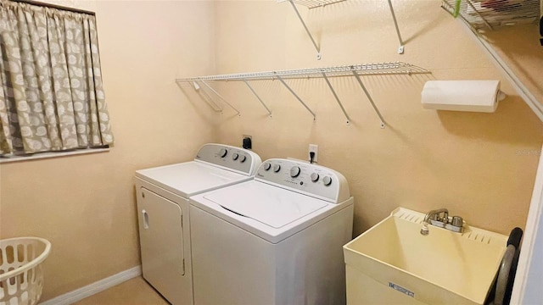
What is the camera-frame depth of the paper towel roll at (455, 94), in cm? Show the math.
Edges: (421, 96), (498, 96)
Actual size across the line of sight ~ 32.8 cm
Size in pixels = 498 - 421 = 77 px
Focal length ~ 290 px
Distance from the camera = focal length * actual size / size in pixels = 290 * 32.8 / 77 = 123.5 cm
